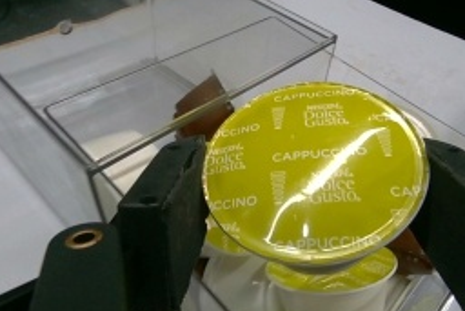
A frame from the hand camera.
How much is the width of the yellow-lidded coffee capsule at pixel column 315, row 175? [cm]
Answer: 5.1 centimetres
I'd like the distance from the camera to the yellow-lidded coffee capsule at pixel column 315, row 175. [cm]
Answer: 8.9 centimetres
